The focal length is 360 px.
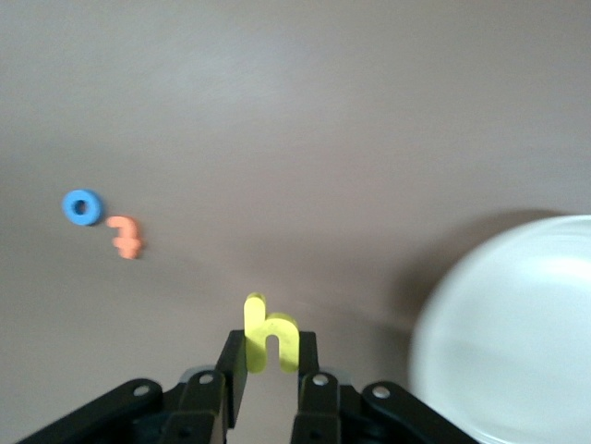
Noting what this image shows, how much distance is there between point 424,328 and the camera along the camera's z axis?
23.1cm

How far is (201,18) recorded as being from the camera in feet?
0.757

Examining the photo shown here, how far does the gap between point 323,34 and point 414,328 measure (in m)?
0.210

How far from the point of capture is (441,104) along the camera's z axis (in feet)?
0.759

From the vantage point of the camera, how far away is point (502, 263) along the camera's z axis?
0.234 meters

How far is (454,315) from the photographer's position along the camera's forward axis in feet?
0.790

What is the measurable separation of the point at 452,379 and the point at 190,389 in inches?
8.25

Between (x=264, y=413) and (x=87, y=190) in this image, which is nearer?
(x=87, y=190)

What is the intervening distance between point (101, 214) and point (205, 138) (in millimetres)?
94

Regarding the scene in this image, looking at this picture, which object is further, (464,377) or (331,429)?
(464,377)

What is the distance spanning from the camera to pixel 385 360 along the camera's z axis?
260 millimetres

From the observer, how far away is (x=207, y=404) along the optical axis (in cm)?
10.2

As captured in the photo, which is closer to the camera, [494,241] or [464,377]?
[494,241]

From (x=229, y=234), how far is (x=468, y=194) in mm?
166

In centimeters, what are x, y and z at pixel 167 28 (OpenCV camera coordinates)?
(-8.6, -12.8, 23.3)

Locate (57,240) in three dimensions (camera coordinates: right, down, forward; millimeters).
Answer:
(-177, 12, 261)

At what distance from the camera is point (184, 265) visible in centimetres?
25.8
